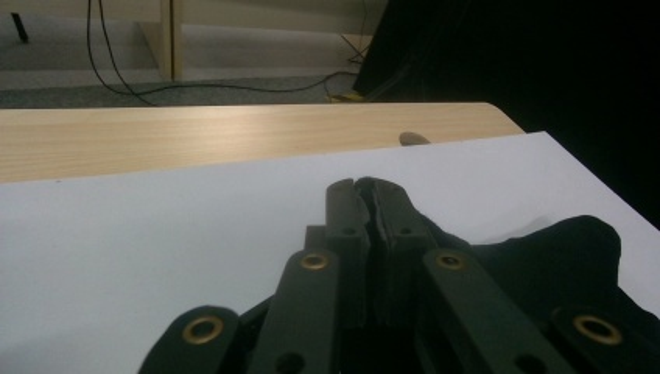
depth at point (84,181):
22.3 cm
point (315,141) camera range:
36.3 cm
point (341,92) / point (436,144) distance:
138.0 cm
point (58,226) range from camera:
19.8 cm
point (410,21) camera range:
127.4 cm
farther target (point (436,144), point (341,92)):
Point (341,92)
